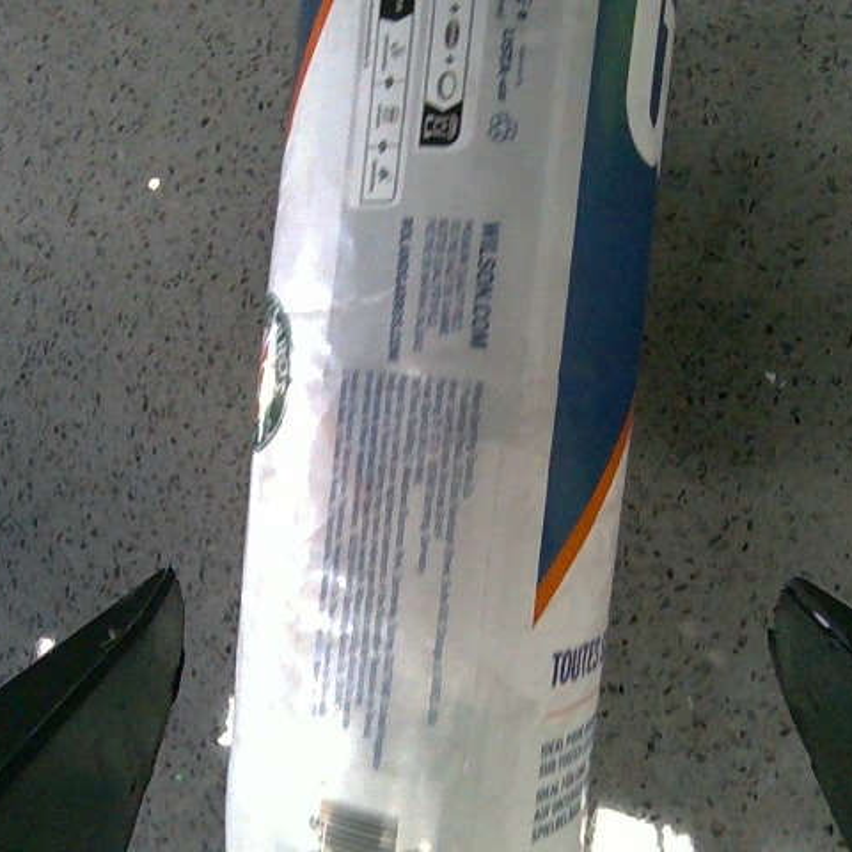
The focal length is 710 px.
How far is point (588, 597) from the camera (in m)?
0.123
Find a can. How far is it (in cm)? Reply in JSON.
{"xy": [442, 446], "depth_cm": 11.2}
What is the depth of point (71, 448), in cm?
22.7
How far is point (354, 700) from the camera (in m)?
0.117
